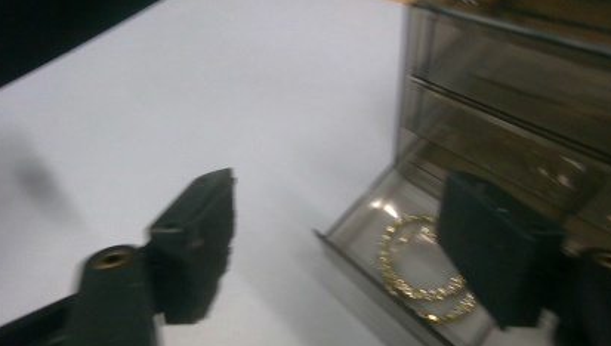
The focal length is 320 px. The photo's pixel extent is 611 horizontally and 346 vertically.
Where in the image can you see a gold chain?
[426, 293]

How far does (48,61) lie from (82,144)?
199 mm

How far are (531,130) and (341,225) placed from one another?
10.2 centimetres

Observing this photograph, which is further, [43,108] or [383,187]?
[43,108]

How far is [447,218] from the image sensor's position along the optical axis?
90 millimetres

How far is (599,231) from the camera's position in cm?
12.6

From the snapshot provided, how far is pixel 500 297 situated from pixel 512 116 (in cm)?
7.9

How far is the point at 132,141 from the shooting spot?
0.862 ft

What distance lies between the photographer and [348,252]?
0.570ft

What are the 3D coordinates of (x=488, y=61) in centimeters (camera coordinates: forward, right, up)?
(11.4, 6.5, 4.0)

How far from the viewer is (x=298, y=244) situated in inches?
7.22

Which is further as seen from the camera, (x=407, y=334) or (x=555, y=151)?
(x=407, y=334)

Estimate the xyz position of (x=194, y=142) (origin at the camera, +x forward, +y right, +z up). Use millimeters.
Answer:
(248, -86, 23)

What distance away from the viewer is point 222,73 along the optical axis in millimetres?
297

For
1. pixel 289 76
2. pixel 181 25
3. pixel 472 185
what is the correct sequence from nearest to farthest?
pixel 472 185
pixel 289 76
pixel 181 25

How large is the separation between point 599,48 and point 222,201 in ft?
0.366

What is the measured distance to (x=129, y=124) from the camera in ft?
0.905

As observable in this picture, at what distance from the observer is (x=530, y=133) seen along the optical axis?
0.120 m
